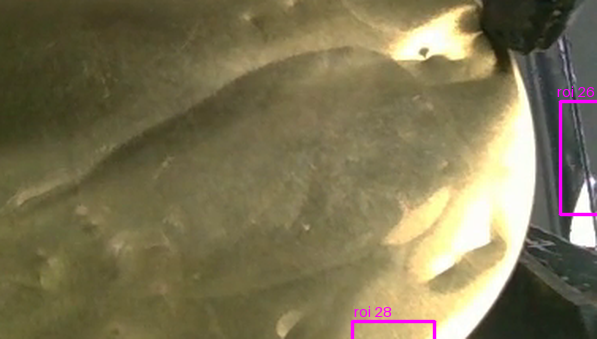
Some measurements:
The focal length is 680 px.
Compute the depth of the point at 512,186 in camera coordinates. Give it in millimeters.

About 88 mm.

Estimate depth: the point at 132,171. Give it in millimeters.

About 84 mm.

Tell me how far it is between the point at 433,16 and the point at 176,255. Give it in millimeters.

About 48 mm.

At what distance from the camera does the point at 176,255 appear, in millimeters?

About 81 mm.

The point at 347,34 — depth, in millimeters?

About 93 mm.

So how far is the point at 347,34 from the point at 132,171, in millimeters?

About 35 mm.

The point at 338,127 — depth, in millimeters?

About 88 mm.

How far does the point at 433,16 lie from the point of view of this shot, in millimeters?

About 95 mm.

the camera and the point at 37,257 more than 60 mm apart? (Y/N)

Y.

